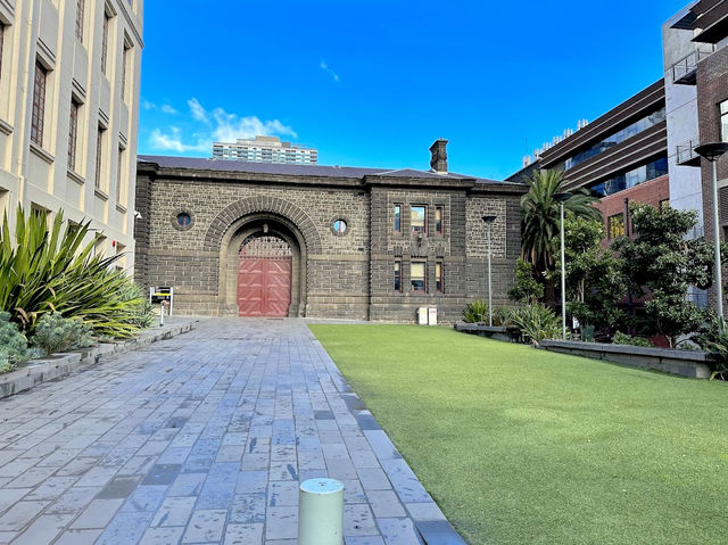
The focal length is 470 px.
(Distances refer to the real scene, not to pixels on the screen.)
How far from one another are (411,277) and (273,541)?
75.2ft

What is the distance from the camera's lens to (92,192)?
13977 mm

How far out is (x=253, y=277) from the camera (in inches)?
1029

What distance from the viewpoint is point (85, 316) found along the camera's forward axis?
909 cm

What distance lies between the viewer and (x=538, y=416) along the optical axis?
5000 mm

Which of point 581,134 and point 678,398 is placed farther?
point 581,134

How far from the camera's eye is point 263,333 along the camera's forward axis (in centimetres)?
1514

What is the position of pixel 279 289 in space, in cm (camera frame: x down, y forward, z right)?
(95, 2623, -472)

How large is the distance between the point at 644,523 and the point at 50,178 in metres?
13.3

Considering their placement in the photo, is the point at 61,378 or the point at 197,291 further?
the point at 197,291

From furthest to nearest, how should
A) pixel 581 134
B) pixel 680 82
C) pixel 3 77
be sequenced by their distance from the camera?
pixel 581 134 > pixel 680 82 > pixel 3 77

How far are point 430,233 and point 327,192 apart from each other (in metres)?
5.98

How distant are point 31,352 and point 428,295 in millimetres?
19746

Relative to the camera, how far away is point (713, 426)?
4738 mm

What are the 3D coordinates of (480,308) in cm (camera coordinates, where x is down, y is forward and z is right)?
(156, 2020, 500)

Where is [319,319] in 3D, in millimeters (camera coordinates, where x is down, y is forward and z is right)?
(2380, 24031, -2293)

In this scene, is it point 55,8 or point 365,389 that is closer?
point 365,389

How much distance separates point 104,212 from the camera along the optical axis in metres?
15.1

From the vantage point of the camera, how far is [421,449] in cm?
391

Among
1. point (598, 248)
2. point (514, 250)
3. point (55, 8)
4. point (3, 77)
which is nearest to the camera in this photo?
point (3, 77)

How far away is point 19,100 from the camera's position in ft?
33.3

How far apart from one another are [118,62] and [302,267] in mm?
12714

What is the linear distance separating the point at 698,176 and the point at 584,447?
76.9ft
